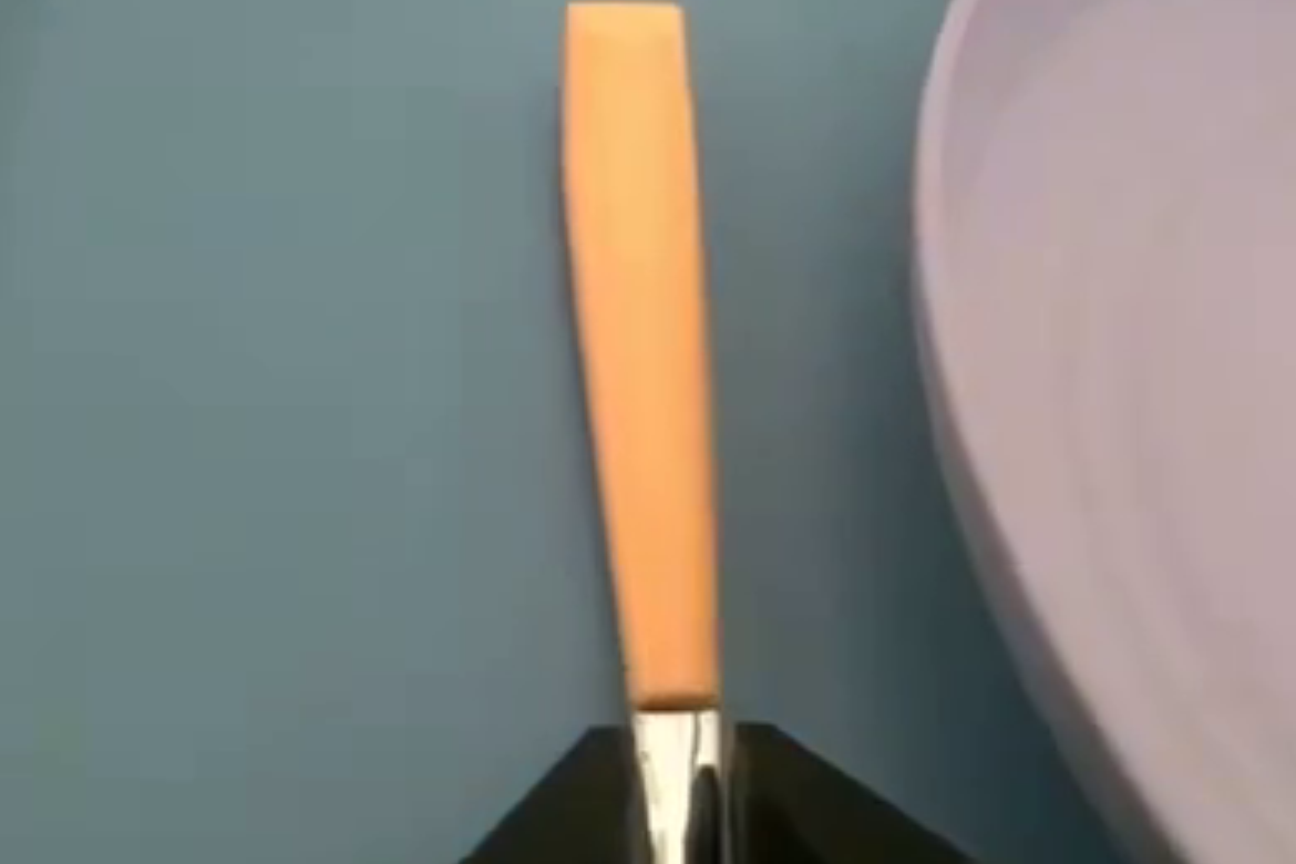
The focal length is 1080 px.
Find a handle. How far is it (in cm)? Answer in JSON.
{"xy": [626, 68], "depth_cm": 14.5}
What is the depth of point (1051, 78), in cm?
14.4
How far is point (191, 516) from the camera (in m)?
0.126
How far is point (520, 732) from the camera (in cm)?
11.5
